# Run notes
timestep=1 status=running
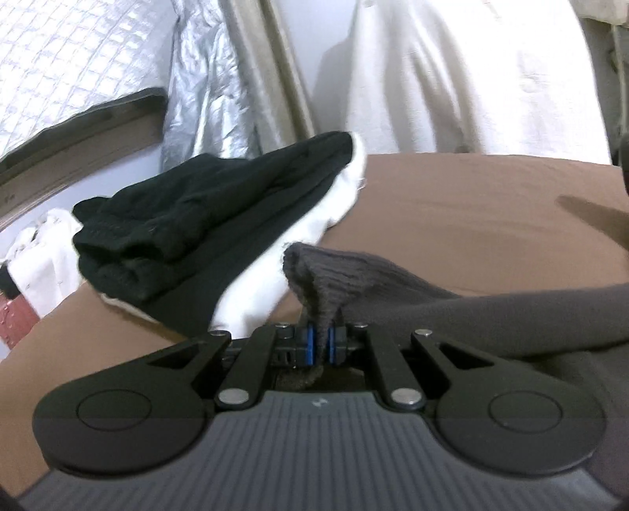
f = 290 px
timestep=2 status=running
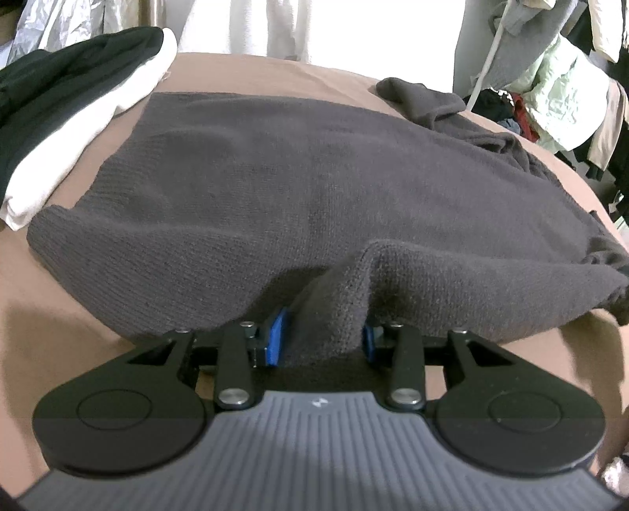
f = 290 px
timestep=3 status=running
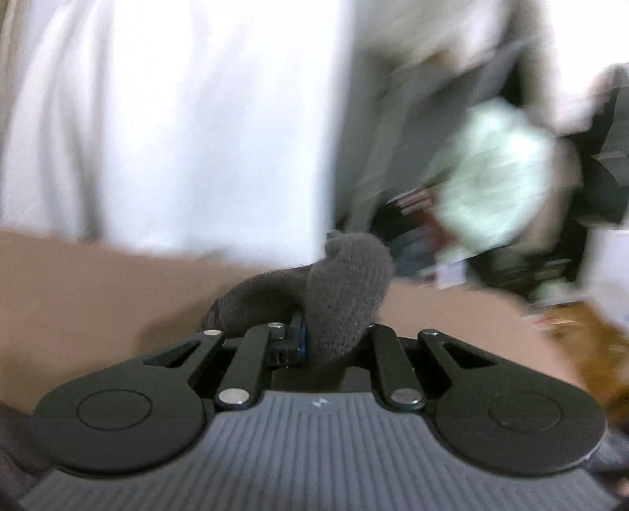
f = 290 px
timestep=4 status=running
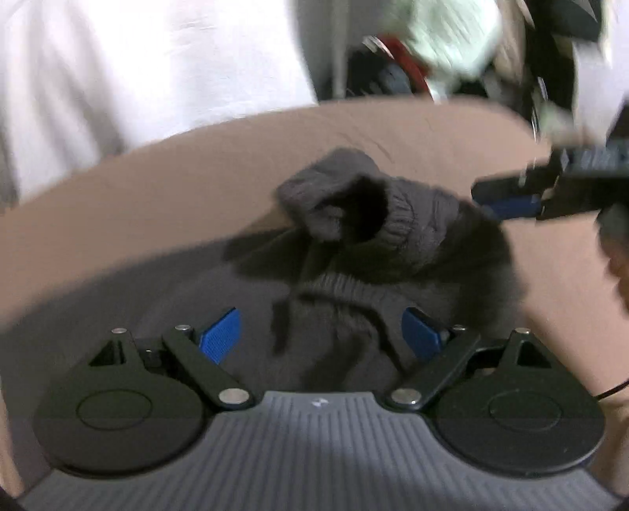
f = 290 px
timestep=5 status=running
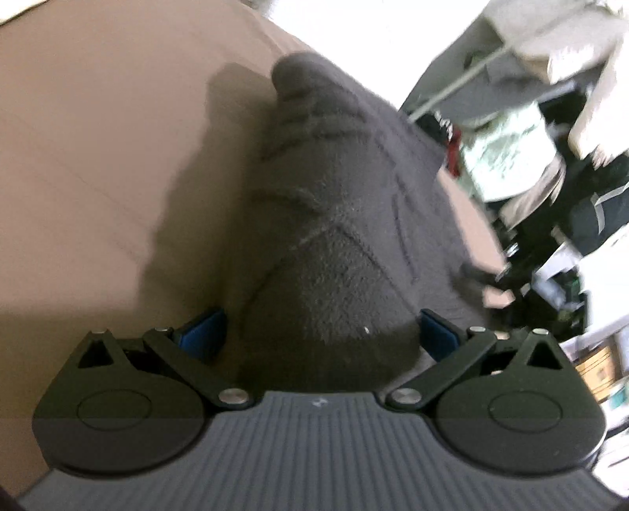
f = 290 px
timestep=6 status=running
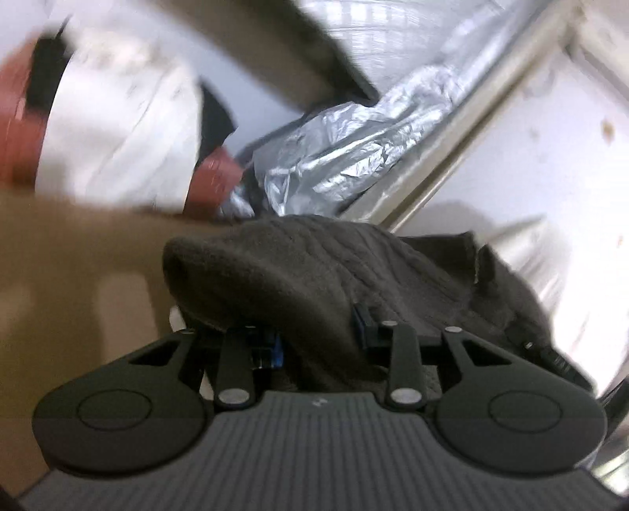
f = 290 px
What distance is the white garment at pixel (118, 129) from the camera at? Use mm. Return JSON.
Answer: {"value_mm": 272}
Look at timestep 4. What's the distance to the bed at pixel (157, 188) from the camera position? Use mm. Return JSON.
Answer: {"value_mm": 337}
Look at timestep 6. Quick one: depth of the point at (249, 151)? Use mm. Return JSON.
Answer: {"value_mm": 845}
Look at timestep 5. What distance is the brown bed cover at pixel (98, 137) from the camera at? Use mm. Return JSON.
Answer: {"value_mm": 116}
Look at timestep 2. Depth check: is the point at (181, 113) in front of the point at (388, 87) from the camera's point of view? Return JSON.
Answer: {"value": true}
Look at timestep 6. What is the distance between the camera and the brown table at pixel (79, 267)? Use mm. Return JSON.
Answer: {"value_mm": 212}
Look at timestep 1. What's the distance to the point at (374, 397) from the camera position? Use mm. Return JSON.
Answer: {"value_mm": 63}
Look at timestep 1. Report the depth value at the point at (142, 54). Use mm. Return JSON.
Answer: {"value_mm": 628}
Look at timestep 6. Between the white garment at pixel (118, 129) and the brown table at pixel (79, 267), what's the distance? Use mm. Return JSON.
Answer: {"value_mm": 175}
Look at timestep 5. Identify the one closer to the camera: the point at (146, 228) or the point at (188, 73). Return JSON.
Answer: {"value": "point at (146, 228)"}
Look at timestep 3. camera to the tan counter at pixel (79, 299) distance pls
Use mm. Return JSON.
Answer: {"value_mm": 268}
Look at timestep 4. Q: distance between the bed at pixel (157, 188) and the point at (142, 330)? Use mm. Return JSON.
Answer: {"value_mm": 207}
